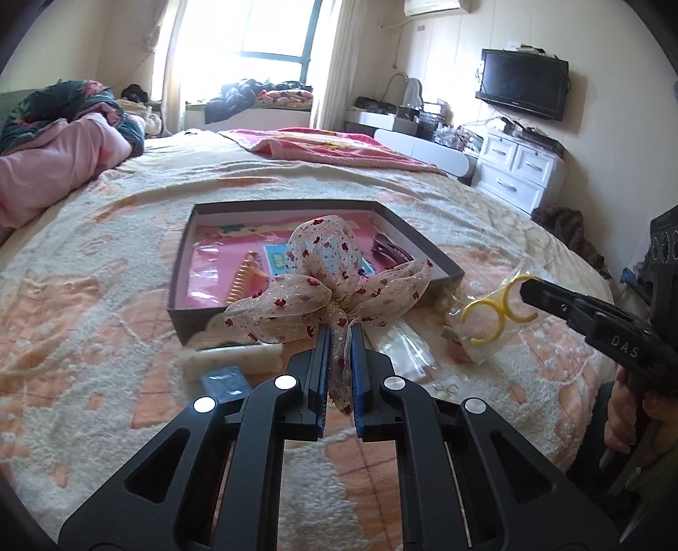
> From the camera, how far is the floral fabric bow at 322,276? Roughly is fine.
5 inches
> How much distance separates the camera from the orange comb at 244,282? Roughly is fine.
9 inches
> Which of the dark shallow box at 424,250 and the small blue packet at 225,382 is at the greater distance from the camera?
the dark shallow box
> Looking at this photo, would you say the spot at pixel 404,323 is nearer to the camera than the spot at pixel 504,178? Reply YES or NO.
YES
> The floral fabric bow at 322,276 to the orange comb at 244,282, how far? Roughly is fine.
5 inches
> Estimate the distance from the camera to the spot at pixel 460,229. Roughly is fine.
19 inches
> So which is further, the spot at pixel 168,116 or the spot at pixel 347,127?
the spot at pixel 347,127
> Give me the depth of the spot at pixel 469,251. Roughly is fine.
16 inches
